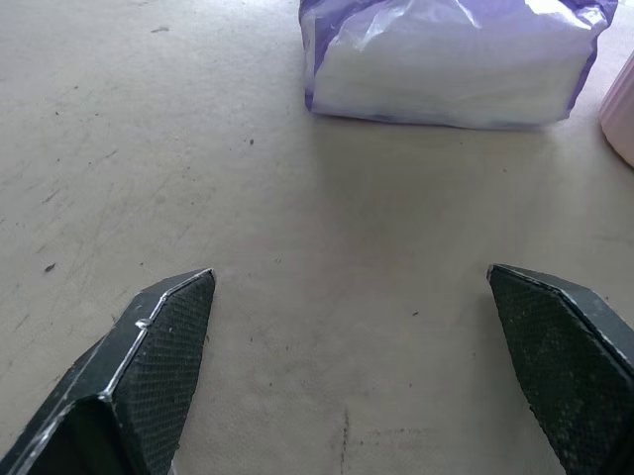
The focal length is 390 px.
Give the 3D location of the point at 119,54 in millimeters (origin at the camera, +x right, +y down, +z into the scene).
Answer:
(-91, -86, 183)

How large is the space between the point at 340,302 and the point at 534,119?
0.099 metres

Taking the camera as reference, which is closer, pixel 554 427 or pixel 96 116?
pixel 554 427

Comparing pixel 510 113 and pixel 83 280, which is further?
pixel 510 113

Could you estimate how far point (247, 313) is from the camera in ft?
0.337

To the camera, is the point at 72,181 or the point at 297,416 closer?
the point at 297,416

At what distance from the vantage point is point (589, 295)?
73 mm

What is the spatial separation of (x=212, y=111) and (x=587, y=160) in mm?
140

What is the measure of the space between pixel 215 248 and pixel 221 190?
0.076ft

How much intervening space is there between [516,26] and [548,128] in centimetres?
4.6

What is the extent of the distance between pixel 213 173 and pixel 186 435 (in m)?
0.081

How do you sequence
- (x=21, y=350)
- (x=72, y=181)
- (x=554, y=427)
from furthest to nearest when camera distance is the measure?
(x=72, y=181) > (x=21, y=350) > (x=554, y=427)

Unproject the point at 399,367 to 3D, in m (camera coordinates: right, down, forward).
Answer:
(0.021, 0.032, 0.094)

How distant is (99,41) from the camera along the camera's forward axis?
0.192 m

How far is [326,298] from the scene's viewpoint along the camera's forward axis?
105 millimetres

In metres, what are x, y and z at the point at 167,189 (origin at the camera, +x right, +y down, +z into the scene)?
(-0.048, -0.016, 0.129)

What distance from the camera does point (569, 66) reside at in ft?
0.405

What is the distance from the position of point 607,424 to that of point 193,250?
10.1cm

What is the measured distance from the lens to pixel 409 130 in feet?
0.468

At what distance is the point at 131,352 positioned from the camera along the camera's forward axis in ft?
0.204

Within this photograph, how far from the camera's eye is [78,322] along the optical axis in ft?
0.330

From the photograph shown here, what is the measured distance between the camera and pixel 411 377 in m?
0.093

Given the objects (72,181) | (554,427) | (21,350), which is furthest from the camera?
(72,181)
